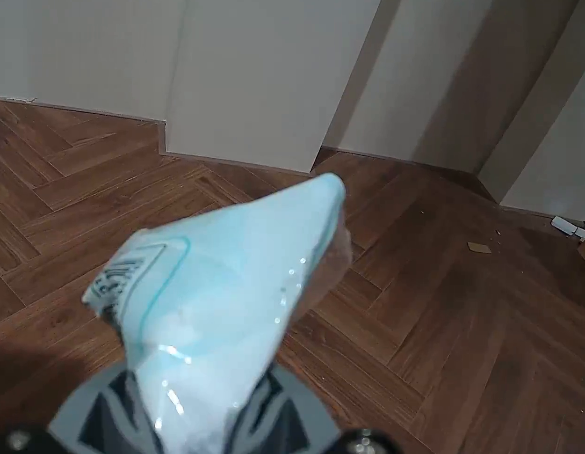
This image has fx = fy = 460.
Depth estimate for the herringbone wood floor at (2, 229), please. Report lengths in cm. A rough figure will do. about 95 cm
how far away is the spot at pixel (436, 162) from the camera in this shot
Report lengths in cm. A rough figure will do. about 192 cm
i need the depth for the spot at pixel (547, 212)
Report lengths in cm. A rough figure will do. about 194 cm
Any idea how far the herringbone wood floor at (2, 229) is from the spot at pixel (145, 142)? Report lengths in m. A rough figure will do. about 0.58 m
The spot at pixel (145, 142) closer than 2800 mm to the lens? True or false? true
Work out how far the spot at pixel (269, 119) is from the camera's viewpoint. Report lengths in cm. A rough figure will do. about 141 cm
